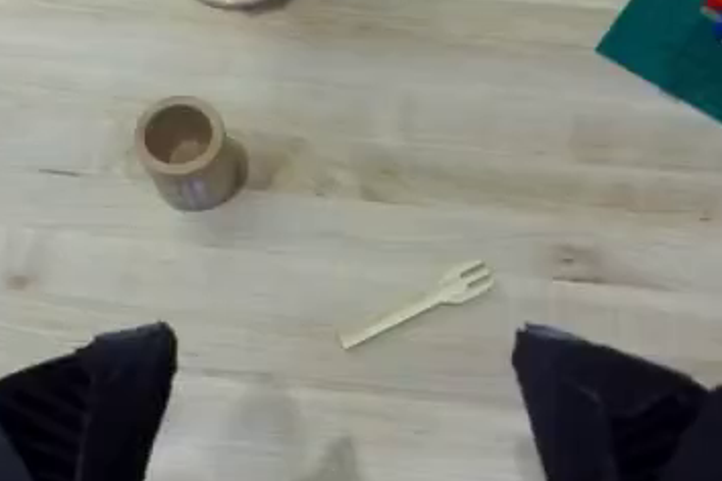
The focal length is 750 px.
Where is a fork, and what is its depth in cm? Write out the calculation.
Position in the image: (419, 308)
Edges: (341, 344), (490, 269)
Size in the image = sqrt((490 - 341)**2 + (344 - 269)**2) = 167 px
Actual size ~ 11.3 cm
Depth = focal length * actual size / size in the image = 750 * 11.3 / 167 = 50.7 cm
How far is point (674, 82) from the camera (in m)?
0.553
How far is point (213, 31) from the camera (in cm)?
57.1
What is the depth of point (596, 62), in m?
0.561
